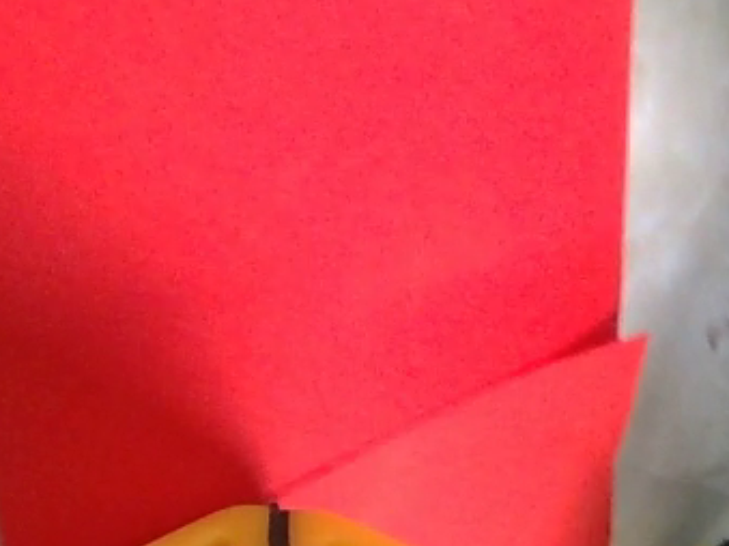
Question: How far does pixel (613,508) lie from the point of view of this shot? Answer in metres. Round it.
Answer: 0.16 metres.

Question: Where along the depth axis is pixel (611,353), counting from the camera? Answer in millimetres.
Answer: 144 millimetres.

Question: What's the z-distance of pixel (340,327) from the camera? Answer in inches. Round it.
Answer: 4 inches.

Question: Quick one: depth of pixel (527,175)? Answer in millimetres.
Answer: 121 millimetres.

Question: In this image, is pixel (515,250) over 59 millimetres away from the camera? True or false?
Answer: True.

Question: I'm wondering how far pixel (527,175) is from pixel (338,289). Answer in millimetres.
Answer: 37 millimetres.

